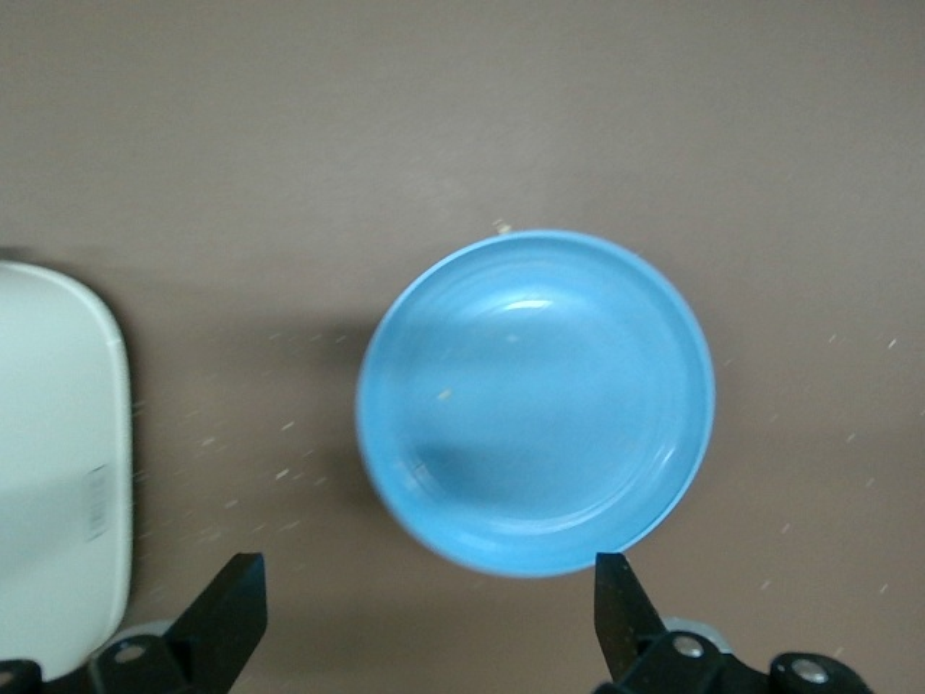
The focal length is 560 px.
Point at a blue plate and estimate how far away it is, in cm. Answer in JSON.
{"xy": [534, 399], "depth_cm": 33.3}
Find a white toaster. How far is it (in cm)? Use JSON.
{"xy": [57, 463], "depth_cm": 25.3}
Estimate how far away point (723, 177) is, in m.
0.324
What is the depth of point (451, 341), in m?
0.323
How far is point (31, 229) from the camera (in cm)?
30.6
